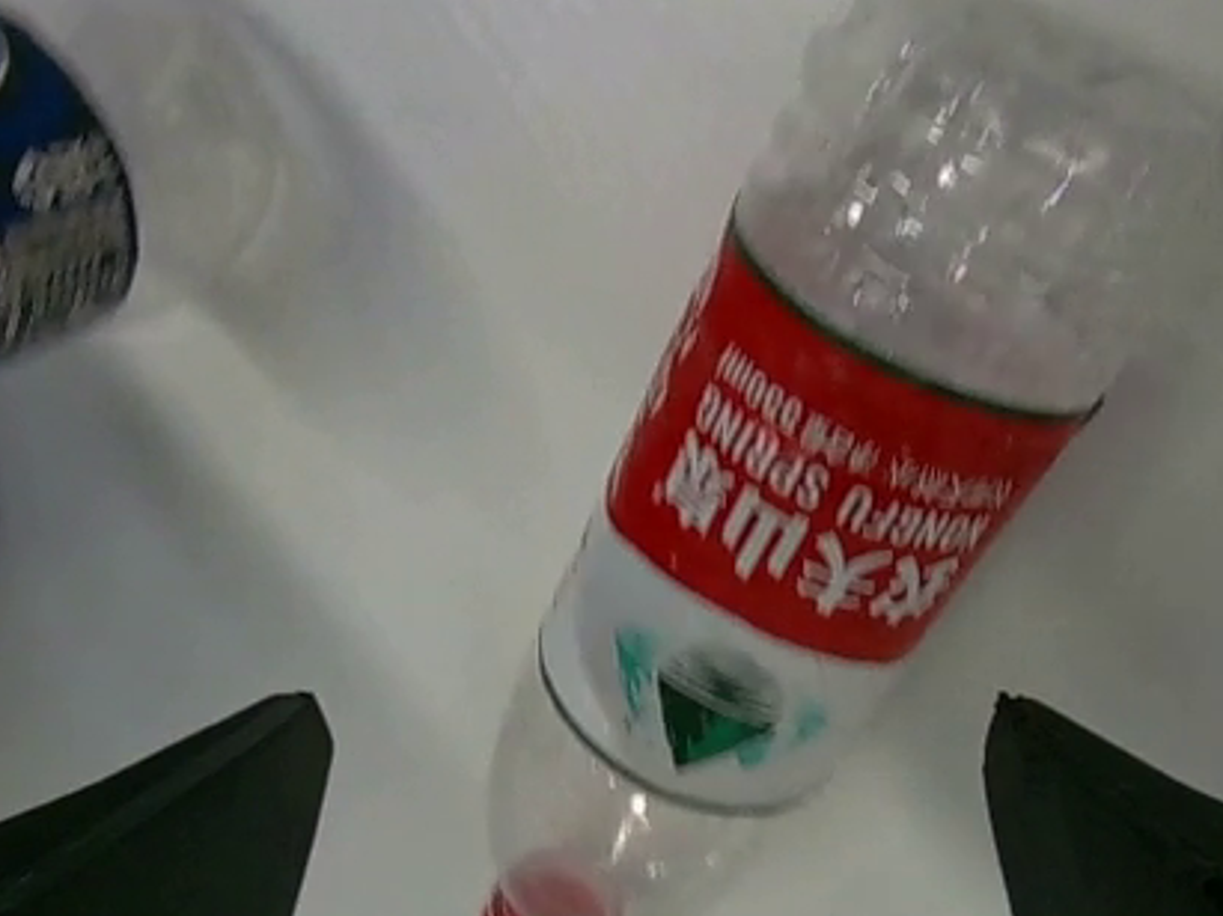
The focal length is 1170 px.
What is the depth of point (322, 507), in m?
0.274
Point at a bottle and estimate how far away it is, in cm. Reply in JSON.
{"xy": [4, 156], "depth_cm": 16.8}
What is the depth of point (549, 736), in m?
0.216
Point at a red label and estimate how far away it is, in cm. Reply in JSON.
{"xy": [822, 492], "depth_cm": 16.6}
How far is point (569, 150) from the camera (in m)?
0.214
